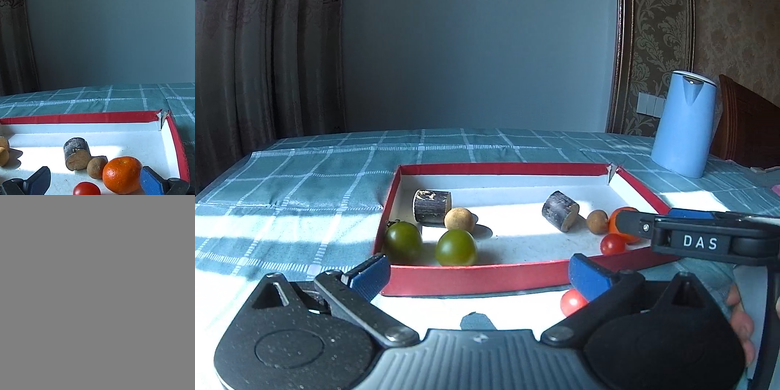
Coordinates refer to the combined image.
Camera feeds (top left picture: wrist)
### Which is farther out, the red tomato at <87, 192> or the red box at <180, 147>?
The red box is the more distant one.

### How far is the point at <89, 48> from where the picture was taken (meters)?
Around 1.180 m.

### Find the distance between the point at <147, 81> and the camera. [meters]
Somewhere near 1.103 m.

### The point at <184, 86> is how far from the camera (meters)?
It's about 0.559 m away.

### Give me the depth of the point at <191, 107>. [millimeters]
That's 391 mm.

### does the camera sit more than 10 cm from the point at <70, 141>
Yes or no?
Yes

